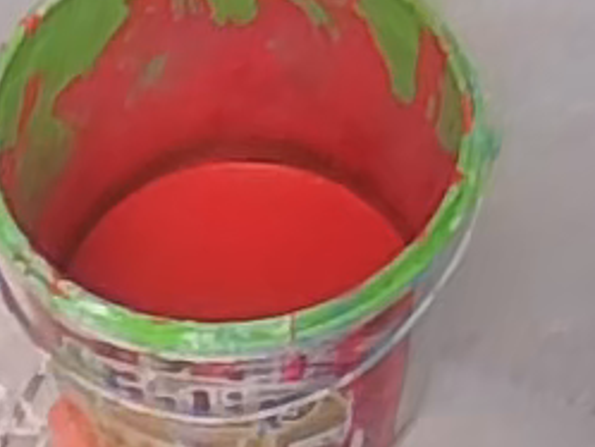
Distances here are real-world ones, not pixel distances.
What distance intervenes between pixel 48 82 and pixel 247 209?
14.6 cm

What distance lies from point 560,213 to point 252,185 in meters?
0.155

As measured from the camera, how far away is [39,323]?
506 mm

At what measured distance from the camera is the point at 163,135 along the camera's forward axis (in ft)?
2.152

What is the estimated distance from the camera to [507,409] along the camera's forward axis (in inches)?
25.72

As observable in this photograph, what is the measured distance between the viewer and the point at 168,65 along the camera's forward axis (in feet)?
2.016

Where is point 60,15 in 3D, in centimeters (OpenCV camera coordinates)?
(-9.3, -8.2, 54.5)

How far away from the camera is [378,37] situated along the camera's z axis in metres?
0.565

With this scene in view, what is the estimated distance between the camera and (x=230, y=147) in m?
0.677

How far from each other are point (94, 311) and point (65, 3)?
5.50 inches

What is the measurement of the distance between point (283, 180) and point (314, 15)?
12.3cm

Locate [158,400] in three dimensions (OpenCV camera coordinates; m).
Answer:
(-0.051, 0.065, 0.510)

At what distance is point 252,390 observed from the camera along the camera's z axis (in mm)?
506

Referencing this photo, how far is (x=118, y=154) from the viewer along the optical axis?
65.2 centimetres

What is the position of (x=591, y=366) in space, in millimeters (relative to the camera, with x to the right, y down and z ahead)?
(138, 67, 664)

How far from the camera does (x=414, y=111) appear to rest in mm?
578
